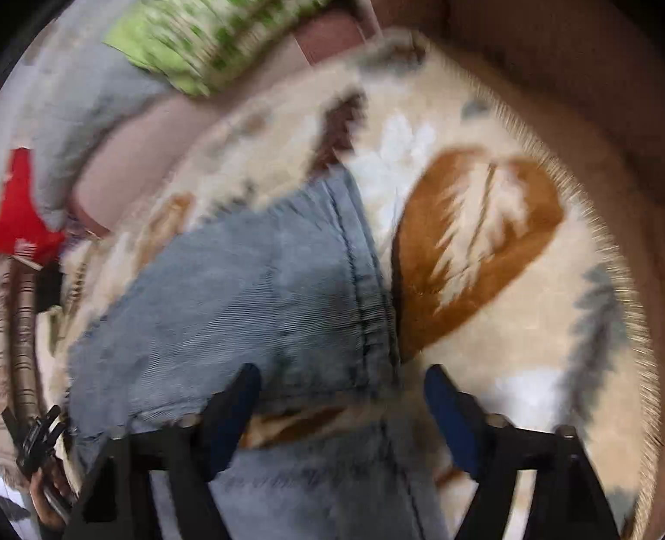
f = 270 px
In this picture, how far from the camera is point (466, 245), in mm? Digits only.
139
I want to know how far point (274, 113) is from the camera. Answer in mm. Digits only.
307
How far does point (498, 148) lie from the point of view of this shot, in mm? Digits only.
160
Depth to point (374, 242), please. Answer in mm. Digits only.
169
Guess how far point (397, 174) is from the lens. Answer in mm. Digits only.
184
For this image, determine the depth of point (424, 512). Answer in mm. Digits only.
86
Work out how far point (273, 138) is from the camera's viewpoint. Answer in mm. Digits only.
276
